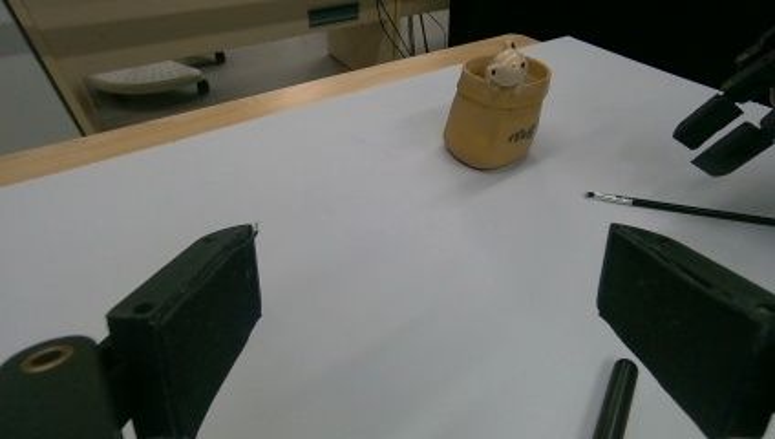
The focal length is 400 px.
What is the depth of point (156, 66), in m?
1.668
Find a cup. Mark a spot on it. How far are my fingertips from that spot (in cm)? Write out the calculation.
Where the fingertips would meet: at (422, 246), depth ~ 11.4 cm
Cup: at (498, 110), depth ~ 31.7 cm
Forward = object depth - fingertip depth = 31.7 - 11.4 = 20.3 cm
Right of the fingertips ~ 7.8 cm
Down from the fingertips ~ -9.5 cm
Distance = sqrt(forward**2 + right**2 + down**2) = sqrt(20.3**2 + 7.8**2 + (-9.5)**2) = 23.7 cm
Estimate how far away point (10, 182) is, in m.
0.350
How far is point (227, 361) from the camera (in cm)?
7.9
